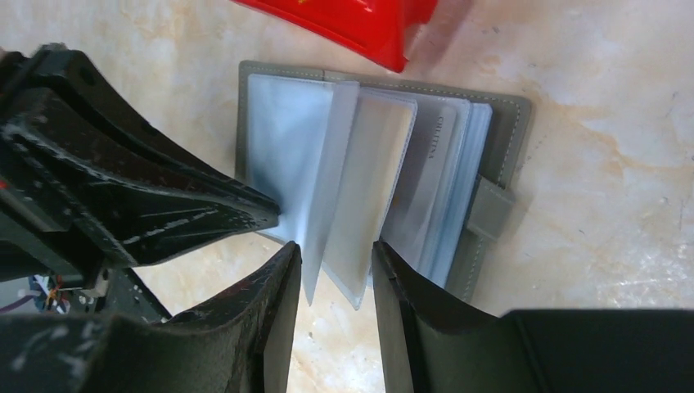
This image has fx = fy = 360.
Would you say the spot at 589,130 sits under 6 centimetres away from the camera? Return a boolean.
false
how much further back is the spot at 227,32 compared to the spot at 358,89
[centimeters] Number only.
5.5
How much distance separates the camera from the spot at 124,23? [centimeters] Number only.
28.2
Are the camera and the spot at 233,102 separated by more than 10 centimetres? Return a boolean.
true
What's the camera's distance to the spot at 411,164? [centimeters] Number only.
16.4
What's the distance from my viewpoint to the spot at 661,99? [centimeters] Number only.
12.5
